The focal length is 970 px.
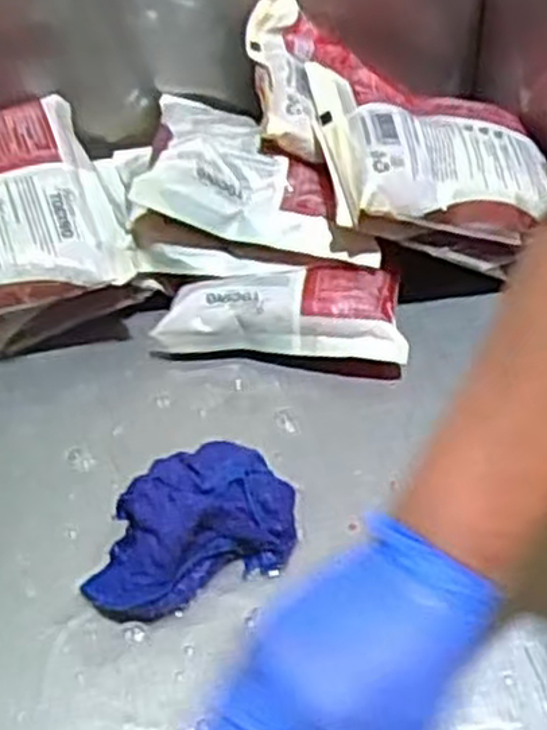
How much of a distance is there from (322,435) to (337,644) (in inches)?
7.63

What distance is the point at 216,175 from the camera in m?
0.58

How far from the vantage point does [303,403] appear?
54.8 centimetres

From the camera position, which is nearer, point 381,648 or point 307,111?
point 381,648

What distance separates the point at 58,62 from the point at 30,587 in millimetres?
398

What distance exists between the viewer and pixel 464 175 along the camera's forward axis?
1.845ft

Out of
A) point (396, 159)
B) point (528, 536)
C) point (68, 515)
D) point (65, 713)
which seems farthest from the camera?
point (396, 159)

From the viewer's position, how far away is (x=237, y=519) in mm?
450

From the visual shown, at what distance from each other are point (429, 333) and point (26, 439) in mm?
240

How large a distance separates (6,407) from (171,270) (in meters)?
0.12

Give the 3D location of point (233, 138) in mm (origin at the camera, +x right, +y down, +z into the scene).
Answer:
(-24, -139, 606)

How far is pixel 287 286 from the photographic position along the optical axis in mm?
561

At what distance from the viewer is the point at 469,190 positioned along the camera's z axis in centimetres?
55.6

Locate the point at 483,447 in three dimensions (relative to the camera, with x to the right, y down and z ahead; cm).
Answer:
(7.5, 3.0, 34.0)

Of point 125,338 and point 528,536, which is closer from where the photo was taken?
point 528,536

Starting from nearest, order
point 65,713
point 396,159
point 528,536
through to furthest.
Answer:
point 528,536 < point 65,713 < point 396,159

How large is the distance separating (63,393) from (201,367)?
0.08 metres

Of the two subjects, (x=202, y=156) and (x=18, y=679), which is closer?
(x=18, y=679)

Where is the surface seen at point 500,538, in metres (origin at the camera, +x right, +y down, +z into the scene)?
(0.081, 0.062, 0.338)

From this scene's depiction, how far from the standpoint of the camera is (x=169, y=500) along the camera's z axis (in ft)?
1.43

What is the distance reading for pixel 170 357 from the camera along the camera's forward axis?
568 mm

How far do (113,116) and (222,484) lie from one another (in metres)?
0.36

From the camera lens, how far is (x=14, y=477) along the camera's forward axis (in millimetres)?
510
